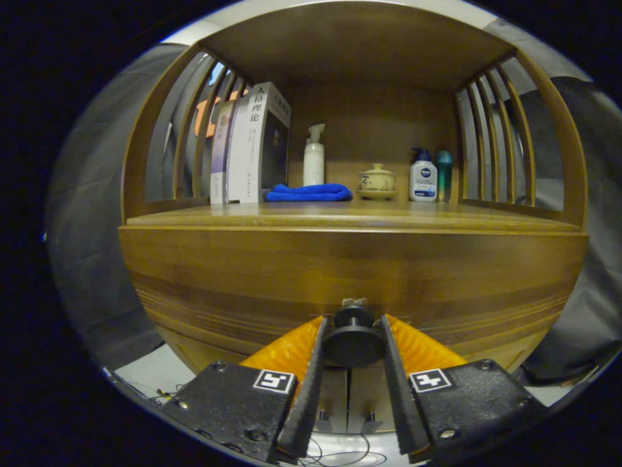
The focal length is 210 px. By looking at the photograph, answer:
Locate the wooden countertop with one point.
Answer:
(453, 217)

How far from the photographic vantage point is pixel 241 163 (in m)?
0.334

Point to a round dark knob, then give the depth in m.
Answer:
(354, 342), 0.100 m

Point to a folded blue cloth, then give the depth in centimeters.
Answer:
(309,192), 33.9 centimeters

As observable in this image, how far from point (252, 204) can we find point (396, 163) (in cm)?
33.8

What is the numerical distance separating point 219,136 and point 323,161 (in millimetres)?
238

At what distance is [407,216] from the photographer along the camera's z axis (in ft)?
0.407

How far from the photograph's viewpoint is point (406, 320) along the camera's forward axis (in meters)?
0.125

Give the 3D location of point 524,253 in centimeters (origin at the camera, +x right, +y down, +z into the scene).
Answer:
(16.2, 1.8, 9.6)

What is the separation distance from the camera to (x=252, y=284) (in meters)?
0.138

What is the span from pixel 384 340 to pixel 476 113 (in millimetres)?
507

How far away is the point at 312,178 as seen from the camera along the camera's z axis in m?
0.433

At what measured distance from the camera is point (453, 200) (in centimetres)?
40.9

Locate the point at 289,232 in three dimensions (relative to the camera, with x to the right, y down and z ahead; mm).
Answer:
(-14, -1, 129)

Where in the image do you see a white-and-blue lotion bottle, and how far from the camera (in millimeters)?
(423,176), 388 millimeters

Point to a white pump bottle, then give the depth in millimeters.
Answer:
(313,159), 427 millimeters

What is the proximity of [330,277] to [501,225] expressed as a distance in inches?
5.13

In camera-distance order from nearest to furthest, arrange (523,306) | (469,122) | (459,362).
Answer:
(459,362)
(523,306)
(469,122)

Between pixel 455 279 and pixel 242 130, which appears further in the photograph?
pixel 242 130

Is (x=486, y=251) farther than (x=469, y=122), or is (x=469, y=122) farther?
(x=469, y=122)

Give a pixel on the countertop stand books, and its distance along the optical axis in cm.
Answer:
(249, 146), 32.4 cm

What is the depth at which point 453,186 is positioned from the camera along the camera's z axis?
0.404 metres

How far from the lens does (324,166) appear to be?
1.522 ft
